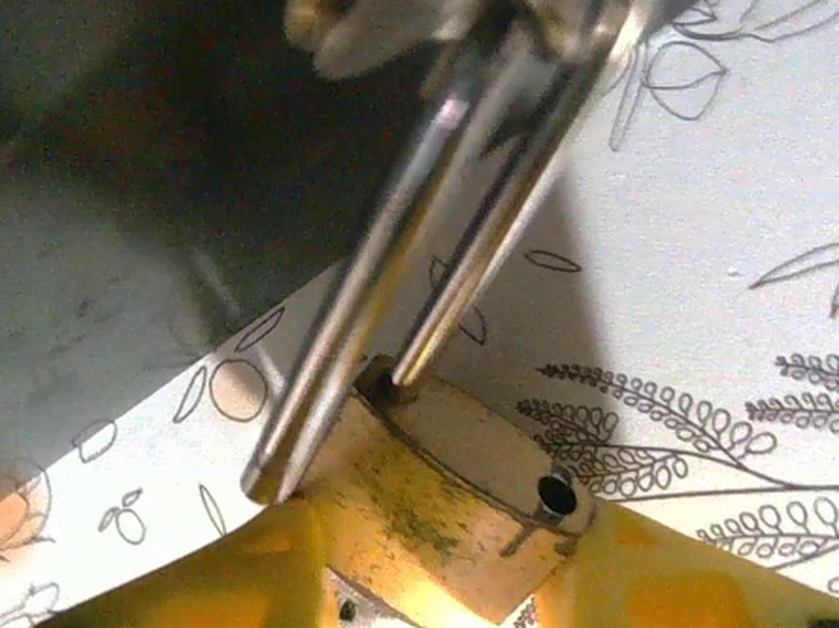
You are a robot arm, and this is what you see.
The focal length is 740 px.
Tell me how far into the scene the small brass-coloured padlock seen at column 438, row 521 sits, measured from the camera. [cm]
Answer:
8
